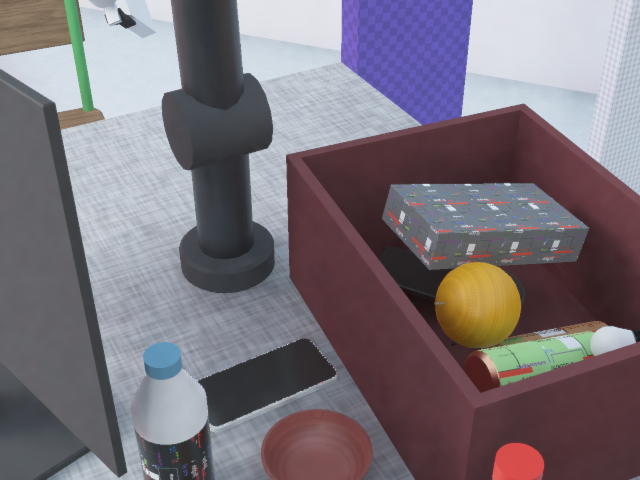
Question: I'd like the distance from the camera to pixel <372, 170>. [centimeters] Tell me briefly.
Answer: I'd say 103.2 cm.

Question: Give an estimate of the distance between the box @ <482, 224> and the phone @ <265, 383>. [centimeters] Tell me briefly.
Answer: I get 27.3 cm.

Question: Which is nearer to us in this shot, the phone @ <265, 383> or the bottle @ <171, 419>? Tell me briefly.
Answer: Should be the bottle.

